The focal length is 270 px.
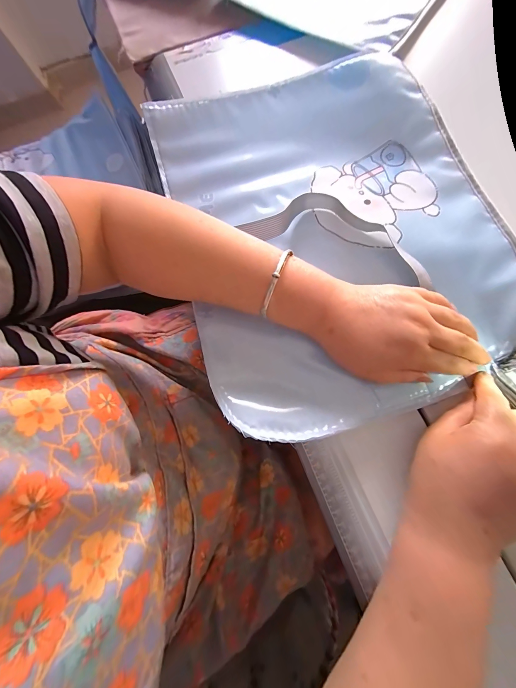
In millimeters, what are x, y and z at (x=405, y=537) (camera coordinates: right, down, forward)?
(110, 138, 209)

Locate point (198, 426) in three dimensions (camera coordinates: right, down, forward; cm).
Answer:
(-7.1, 9.7, 35.1)

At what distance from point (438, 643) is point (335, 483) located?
100mm

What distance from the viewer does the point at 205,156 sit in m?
0.305

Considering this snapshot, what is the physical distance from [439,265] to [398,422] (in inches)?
6.30

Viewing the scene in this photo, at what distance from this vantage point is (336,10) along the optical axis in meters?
0.457

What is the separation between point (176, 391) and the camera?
0.354 meters

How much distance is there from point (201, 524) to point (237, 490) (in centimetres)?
10.1

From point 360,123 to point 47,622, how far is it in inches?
18.93

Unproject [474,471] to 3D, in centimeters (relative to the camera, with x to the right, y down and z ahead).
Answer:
(14.7, 8.3, 18.4)

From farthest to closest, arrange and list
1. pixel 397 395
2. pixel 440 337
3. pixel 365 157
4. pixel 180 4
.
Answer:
pixel 180 4
pixel 365 157
pixel 397 395
pixel 440 337

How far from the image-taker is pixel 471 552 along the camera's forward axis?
184mm

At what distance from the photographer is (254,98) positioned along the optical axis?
0.301m

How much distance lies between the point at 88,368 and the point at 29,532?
10.0 cm

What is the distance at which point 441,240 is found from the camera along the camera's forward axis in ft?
0.838

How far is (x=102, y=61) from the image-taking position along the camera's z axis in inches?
22.60

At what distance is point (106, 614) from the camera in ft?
0.551

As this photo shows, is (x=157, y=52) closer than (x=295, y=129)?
No

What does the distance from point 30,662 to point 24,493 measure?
2.78 inches

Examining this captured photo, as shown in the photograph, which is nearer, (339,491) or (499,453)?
(499,453)

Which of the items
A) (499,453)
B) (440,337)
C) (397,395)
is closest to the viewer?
(499,453)

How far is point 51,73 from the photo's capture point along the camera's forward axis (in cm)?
120.9

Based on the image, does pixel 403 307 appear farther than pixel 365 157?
No
